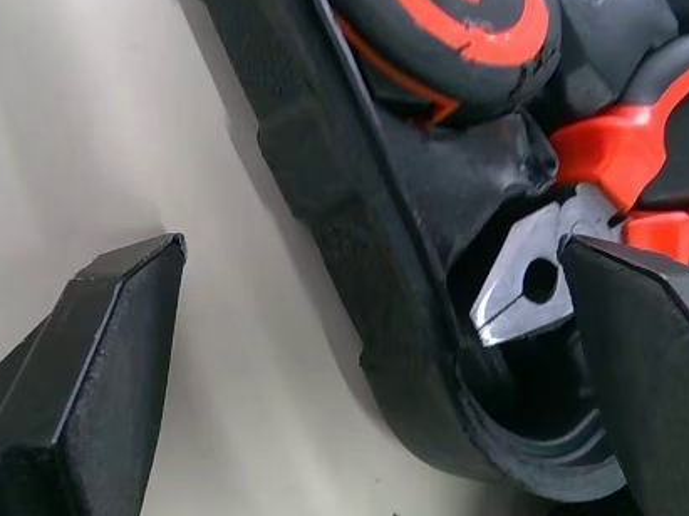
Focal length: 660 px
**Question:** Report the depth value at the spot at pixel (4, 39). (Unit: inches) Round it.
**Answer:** 4 in, roughly.

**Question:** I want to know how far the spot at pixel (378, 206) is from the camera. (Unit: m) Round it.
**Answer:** Depth: 0.10 m.

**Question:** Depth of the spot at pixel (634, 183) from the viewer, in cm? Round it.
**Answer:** It's about 14 cm away.

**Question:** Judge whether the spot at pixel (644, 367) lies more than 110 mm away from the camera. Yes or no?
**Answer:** No.

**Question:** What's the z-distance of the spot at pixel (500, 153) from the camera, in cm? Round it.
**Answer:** Around 12 cm.

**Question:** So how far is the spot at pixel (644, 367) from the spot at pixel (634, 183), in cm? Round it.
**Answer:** Looks like 7 cm.

